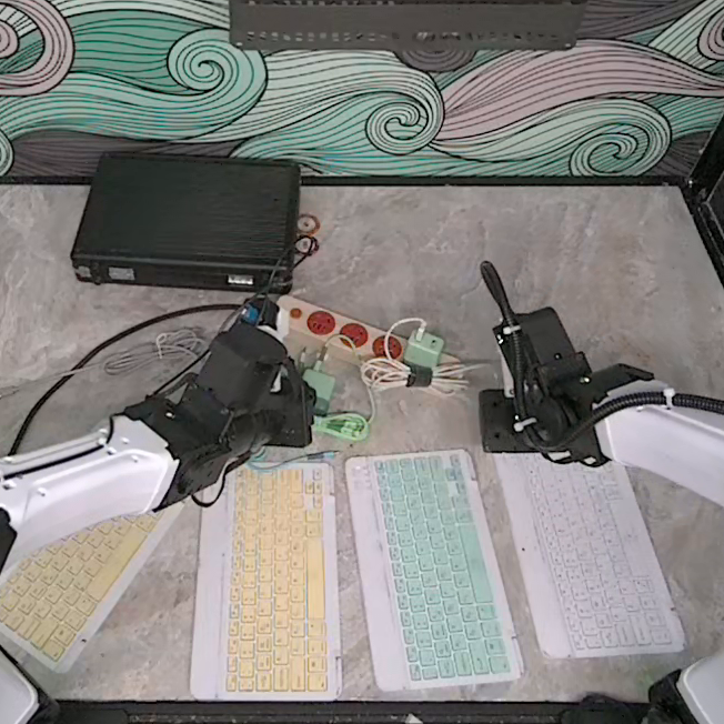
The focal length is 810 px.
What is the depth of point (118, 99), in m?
1.18
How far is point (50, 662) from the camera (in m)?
0.80
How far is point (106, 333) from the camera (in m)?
1.06
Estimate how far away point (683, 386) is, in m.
1.02
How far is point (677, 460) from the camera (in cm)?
57.9
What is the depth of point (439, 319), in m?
1.08
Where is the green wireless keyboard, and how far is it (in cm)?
(440, 609), 83.2 cm
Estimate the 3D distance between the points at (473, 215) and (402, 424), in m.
0.37
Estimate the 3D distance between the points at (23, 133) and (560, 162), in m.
0.82
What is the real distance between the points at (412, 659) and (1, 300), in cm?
68.0
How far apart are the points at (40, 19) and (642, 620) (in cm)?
100.2
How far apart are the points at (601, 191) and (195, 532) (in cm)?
78.5
